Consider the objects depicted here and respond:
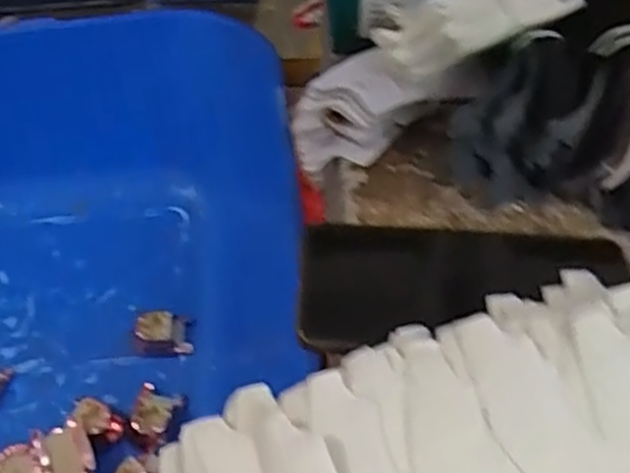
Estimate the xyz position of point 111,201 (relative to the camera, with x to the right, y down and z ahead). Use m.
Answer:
(-0.214, -0.037, 0.772)

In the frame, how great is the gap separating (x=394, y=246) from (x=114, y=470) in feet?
1.06

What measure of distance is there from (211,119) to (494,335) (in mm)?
499

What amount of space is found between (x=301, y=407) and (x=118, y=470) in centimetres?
31.1

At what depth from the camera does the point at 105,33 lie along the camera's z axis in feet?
2.31

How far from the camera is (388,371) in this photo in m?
0.32

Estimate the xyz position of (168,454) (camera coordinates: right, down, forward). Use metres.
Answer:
(-0.064, 0.095, 0.326)

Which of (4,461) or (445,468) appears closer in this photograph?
(445,468)

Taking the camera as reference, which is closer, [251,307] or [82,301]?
[82,301]

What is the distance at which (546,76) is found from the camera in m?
0.42

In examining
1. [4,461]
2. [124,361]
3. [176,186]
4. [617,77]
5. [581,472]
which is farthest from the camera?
[176,186]

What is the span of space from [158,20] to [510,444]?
21.46 inches

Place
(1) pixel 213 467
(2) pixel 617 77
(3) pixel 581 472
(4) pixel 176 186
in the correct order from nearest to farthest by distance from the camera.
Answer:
(3) pixel 581 472, (1) pixel 213 467, (2) pixel 617 77, (4) pixel 176 186

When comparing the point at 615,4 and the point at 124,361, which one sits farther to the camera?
the point at 124,361

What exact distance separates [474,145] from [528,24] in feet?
0.29

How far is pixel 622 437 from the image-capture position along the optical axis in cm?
28.9

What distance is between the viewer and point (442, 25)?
41.5cm

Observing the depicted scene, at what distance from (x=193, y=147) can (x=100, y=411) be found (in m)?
0.30

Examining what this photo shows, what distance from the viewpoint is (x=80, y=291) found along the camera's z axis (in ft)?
2.29

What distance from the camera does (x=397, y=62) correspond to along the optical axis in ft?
1.44

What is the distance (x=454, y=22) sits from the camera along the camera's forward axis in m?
0.42

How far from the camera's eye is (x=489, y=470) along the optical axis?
11.33 inches

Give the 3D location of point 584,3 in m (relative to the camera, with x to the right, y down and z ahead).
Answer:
(0.160, -0.139, 0.451)
